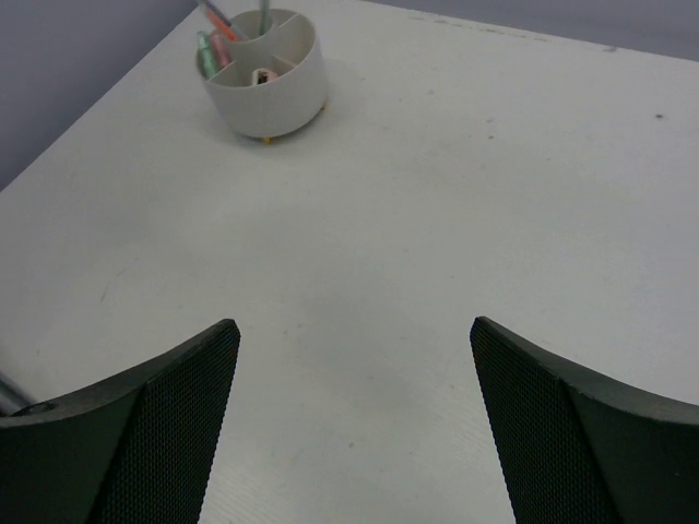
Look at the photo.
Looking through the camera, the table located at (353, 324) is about 414 millimetres away.
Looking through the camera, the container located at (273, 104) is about 487 millimetres away.
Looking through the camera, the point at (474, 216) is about 454 millimetres away.
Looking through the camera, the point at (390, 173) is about 498 millimetres away.
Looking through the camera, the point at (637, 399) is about 79 millimetres away.
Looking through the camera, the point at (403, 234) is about 456 millimetres away.
